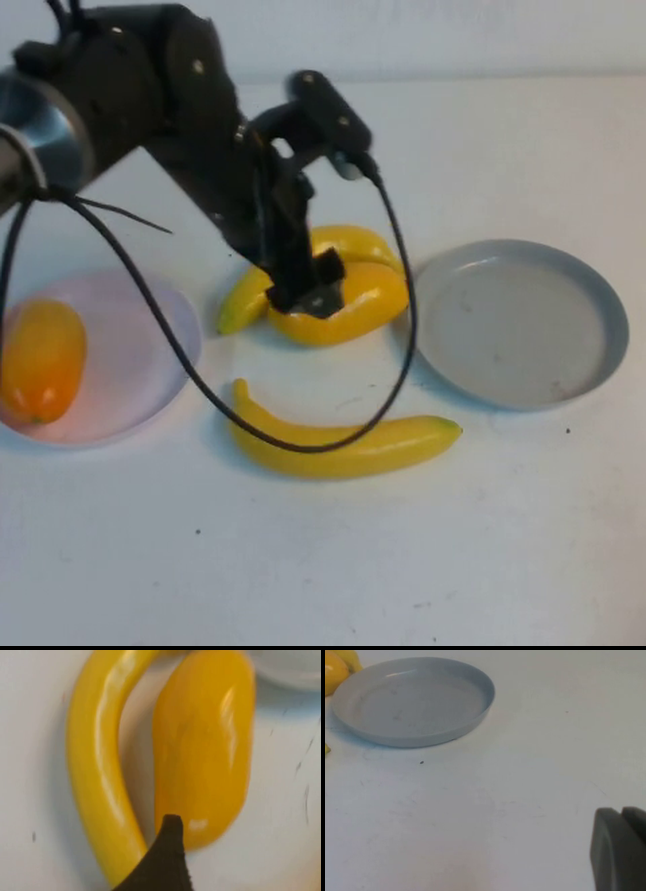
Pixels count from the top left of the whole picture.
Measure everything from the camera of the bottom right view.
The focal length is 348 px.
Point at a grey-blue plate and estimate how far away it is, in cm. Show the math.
Location: (416, 700)
Edges: (332, 710), (494, 694)
Size in pixels = sqrt((494 - 332)**2 + (710 - 694)**2) = 163 px
Real size ~ 19.1 cm
Distance = focal length * real size / size in pixels = 348 * 19.1 / 163 = 40.8 cm
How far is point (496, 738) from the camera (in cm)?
39.4
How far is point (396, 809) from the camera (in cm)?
31.2
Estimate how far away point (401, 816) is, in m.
0.307
